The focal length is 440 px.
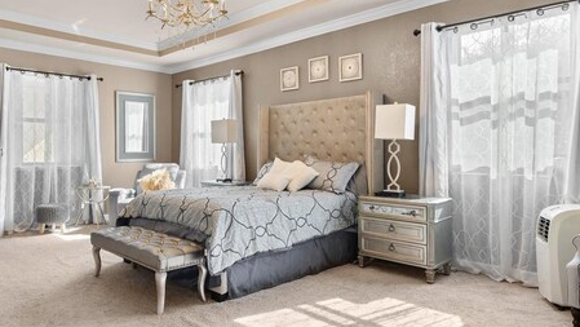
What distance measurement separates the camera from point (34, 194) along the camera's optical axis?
5.76 meters

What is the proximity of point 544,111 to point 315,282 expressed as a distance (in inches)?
90.4

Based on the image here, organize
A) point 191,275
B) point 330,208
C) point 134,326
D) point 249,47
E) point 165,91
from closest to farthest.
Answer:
1. point 134,326
2. point 191,275
3. point 330,208
4. point 249,47
5. point 165,91

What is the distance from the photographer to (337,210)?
423 centimetres

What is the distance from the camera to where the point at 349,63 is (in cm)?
496

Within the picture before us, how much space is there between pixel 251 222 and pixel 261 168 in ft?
6.73

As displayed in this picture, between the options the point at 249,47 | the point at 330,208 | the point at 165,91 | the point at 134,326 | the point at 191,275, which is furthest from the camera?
the point at 165,91

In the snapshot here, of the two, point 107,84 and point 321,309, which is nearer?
point 321,309

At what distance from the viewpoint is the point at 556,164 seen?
11.9ft

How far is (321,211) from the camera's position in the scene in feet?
13.3

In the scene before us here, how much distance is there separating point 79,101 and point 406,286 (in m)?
5.10

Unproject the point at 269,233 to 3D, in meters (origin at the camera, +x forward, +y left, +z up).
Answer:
(3.54, 0.17, -0.56)

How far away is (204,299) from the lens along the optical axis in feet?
10.5

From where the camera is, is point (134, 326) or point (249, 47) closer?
point (134, 326)

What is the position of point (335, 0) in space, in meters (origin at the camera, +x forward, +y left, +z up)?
(4.37, -0.44, 1.61)

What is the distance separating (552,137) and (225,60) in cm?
434

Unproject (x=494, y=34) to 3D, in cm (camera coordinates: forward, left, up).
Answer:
(393, -175, 112)

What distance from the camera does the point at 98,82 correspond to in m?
6.44

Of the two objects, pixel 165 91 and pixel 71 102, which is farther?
pixel 165 91

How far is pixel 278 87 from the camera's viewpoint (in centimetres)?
575

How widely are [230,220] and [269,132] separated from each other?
254 cm

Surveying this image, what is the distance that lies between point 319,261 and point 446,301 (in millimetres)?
1127

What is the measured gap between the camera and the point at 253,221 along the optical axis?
3.44 metres
